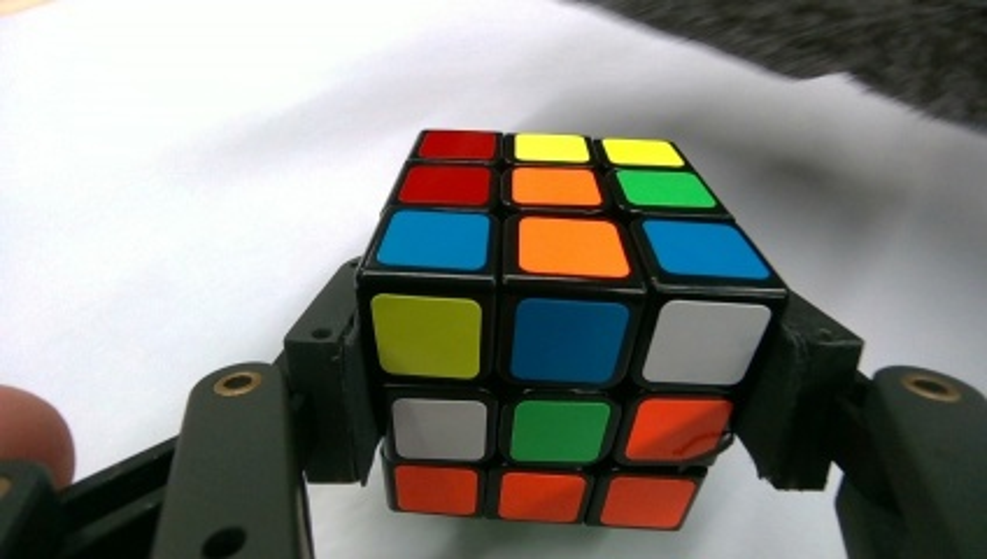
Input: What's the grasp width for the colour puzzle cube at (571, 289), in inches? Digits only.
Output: 1.9
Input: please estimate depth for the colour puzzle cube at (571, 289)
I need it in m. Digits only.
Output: 0.059
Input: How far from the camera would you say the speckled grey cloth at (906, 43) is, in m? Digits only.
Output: 0.137
